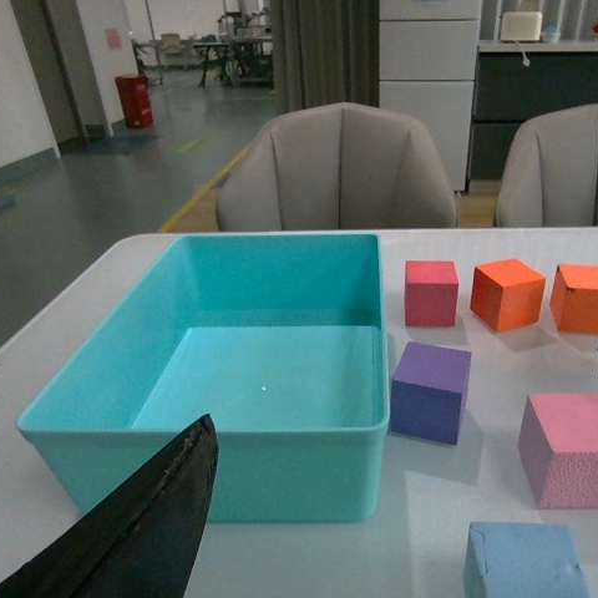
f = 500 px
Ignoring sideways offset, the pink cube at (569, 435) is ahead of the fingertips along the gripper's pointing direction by 0.174 metres.
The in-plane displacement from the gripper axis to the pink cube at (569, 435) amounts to 0.136 metres to the right and 0.179 metres down.
